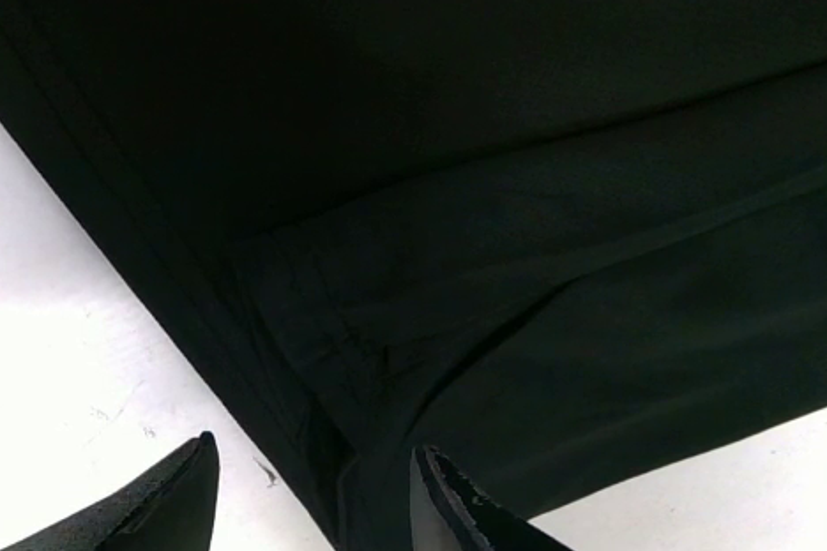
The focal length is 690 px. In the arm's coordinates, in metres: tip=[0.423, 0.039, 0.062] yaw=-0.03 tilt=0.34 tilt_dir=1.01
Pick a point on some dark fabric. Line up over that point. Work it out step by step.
Dark fabric: pixel (548, 216)
Where the gripper would land: (293, 363)
Gap right in the picture ~ 0.067 m
Gap up in the picture ~ 0.035 m
Picture right, in the arm's axes = (cos(yaw), sin(yaw)) = (cos(-0.03), sin(-0.03)) = (1.000, -0.030)
Picture up, in the arm's axes = (-sin(yaw), cos(yaw)) = (0.030, 1.000)
Move = gap right * picture right + gap up * picture up = 0.067 * (1.000, -0.030) + 0.035 * (0.030, 1.000) = (0.068, 0.033) m
Target = tip + move = (0.423, 0.039) + (0.068, 0.033) = (0.491, 0.072) m
Distance to move = sqrt(0.068**2 + 0.033**2) = 0.076 m
Lined up before the move (within 0.02 m)? 0.076 >= 0.02, so no
